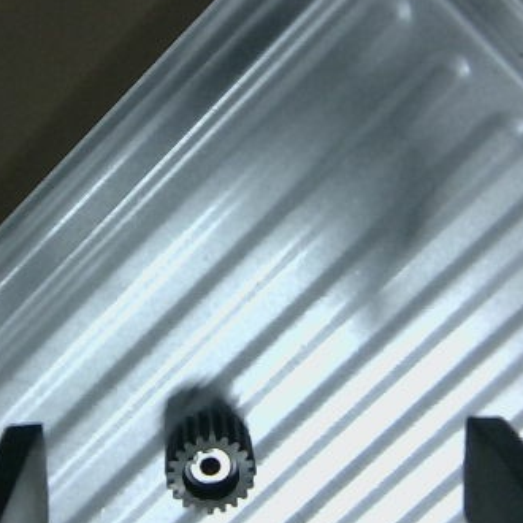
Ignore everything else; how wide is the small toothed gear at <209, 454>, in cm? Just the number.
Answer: 2.0
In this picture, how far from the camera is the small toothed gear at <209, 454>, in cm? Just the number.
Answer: 17.5
